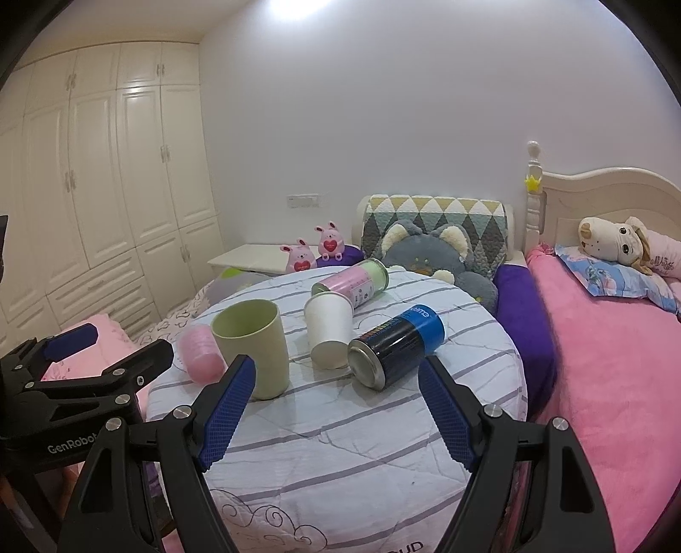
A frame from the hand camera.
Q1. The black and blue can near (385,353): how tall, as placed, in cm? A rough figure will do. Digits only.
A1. 6

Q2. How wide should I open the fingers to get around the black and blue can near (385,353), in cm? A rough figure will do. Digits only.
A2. 6

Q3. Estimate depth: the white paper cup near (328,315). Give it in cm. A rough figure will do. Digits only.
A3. 33

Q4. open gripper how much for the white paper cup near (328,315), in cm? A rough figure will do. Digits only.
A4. 6

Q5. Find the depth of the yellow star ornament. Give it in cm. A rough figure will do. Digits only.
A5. 80

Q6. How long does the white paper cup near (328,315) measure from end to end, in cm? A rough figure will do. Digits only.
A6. 10

